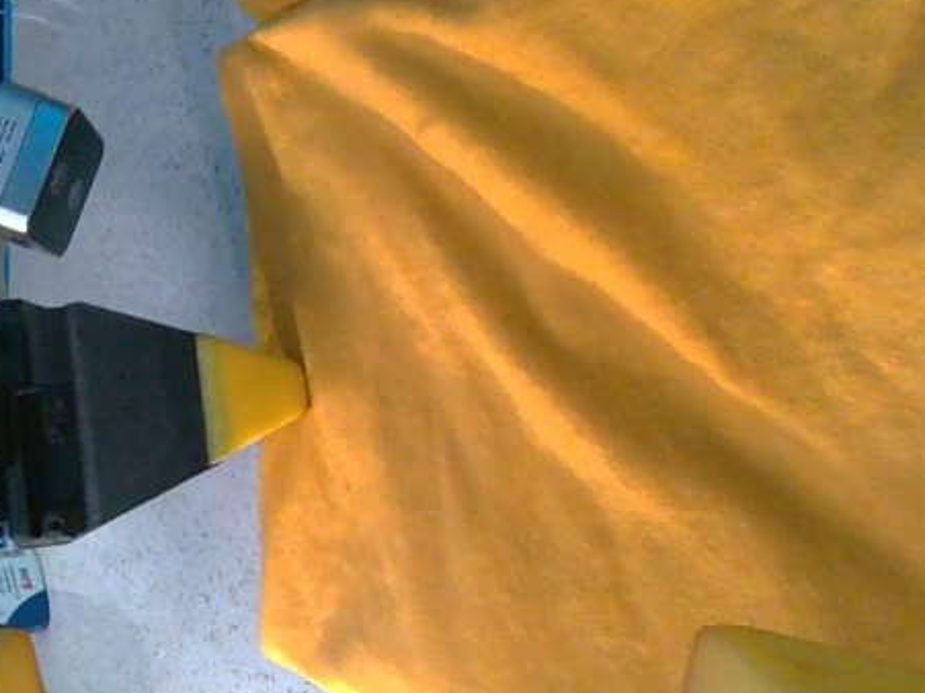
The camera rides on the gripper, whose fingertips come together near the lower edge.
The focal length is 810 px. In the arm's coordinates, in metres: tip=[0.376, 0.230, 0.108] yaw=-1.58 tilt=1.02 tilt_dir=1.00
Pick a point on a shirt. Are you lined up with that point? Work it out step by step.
Shirt: pixel (614, 281)
Going straight down, the gripper lands at: (739, 566)
Gap right in the picture ≈ -0.022 m
Gap up in the picture ≈ 0.053 m
Picture right, in the arm's axes = (cos(yaw), sin(yaw)) = (cos(-1.58), sin(-1.58)) = (-0.009, -1.000)
Picture up, in the arm's axes = (-sin(yaw), cos(yaw)) = (1.000, -0.009)
Move = gap right × picture right + gap up × picture up = -0.022 × (-0.009, -1.000) + 0.053 × (1.000, -0.009) = (0.053, 0.022) m
Goal = tip + move = (0.376, 0.230) + (0.053, 0.022) = (0.429, 0.252) m
Length of the move = √(0.053² + 0.022²) = 0.057 m
Lined up (within 0.02 m)? 0.057 ≥ 0.02, so no
